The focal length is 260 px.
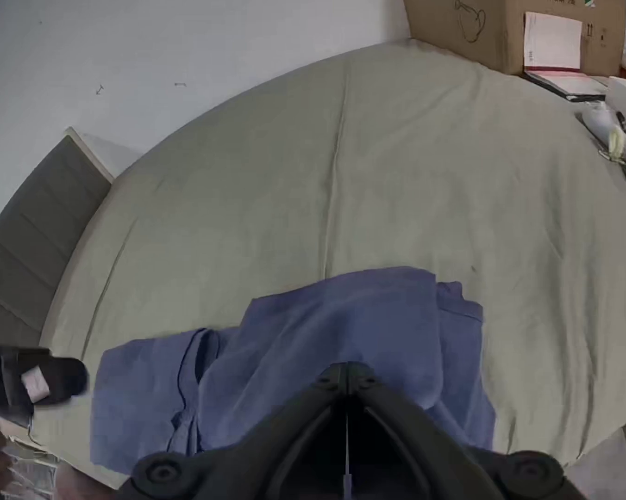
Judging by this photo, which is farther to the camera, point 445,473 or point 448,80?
point 448,80

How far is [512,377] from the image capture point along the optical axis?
132mm

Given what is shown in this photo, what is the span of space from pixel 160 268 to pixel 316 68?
78.2 cm

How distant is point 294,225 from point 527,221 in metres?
0.25

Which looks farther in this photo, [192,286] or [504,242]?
[192,286]

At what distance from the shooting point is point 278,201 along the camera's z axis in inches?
13.60

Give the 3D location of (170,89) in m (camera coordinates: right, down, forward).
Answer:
(-0.602, -0.648, 0.859)

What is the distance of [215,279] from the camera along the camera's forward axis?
0.993 ft

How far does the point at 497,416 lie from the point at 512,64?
66.9cm

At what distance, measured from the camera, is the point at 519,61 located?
361 millimetres

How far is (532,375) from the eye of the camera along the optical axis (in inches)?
4.95

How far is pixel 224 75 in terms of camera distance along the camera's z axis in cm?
86.1

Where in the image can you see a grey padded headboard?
(40, 229)

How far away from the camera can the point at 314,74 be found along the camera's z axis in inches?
27.74

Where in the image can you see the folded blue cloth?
(334, 335)

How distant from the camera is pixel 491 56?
41.4 centimetres

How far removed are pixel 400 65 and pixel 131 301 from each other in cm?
77.2

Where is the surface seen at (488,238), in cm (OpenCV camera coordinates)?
(15.7, -1.2, 20.2)

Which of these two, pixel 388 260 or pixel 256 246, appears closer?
pixel 388 260
